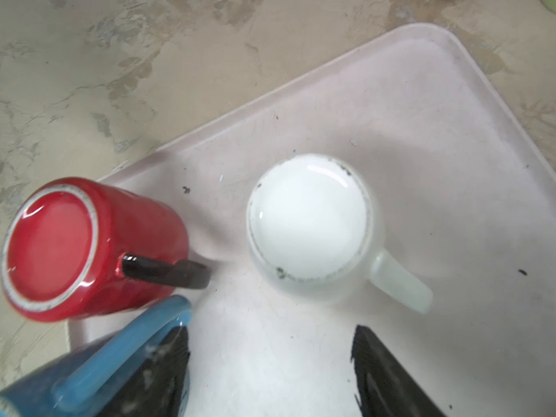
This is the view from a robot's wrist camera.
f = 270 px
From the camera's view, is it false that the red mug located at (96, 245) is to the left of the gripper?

No

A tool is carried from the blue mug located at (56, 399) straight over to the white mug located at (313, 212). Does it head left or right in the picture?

Right

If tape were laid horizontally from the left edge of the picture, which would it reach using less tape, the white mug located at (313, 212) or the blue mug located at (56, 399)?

The blue mug

